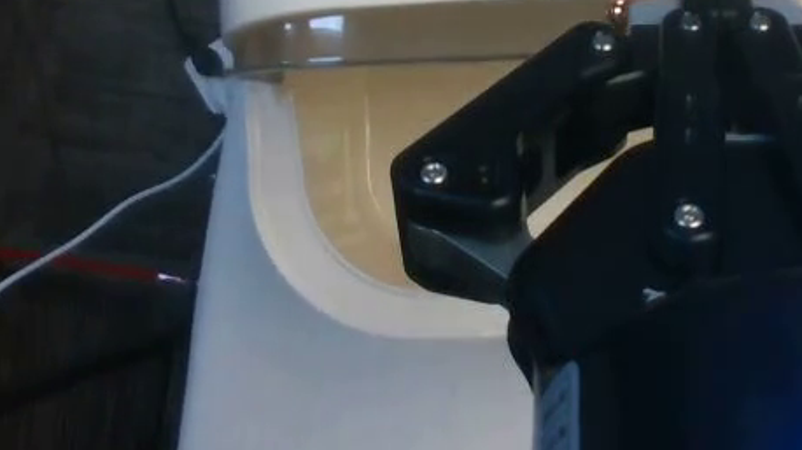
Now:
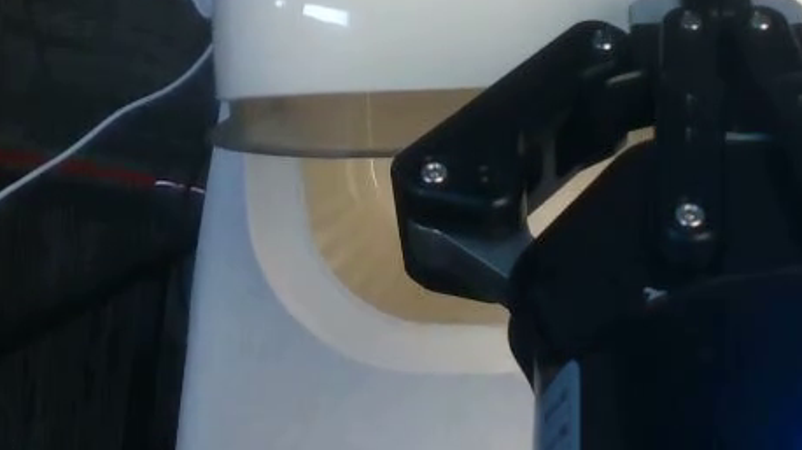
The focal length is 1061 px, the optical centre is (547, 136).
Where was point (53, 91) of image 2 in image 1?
[64, 188]
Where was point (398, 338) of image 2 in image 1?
[390, 306]
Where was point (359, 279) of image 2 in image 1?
[354, 254]
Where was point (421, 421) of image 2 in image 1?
[416, 432]
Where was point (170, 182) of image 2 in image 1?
[173, 277]
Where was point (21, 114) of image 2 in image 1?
[32, 211]
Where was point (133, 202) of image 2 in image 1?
[139, 295]
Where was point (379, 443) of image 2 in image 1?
out of view
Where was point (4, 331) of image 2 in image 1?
[9, 391]
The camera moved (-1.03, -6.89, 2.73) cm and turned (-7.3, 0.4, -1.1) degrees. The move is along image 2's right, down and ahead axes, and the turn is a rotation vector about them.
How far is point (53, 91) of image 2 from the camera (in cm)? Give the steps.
In image 1: (64, 188)
Lens distortion: small
Corrected for the turn = (64, 188) rotated by (7.3, -0.4, 1.1) degrees = (54, 43)
Shift in y = 43 − 91 = -48 px
Pixels from centre = 43 − 136 = -93 px
Depth = (focal length × move down − pixels from centre × move ahead) / shift = (1061 × (-6.89) − (-93) × 2.73) / (-48) = (-7310.29 − (-253.89)) / (-48) = -7056.4 / (-48) = 147.0 cm
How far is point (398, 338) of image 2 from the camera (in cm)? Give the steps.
In image 1: (390, 306)
Lens distortion: small
Corrected for the turn = (390, 306) rotated by (7.3, -0.4, 1.1) degrees = (382, 166)
Shift in y = 166 − 338 = -172 px
Pixels from centre = 166 − 136 = 30 px
Depth = (focal length × move down − pixels from centre × move ahead) / shift = (1061 × (-6.89) − 30 × 2.73) / (-172) = (-7310.29 − 81.9) / (-172) = -7392.19 / (-172) = 43.0 cm
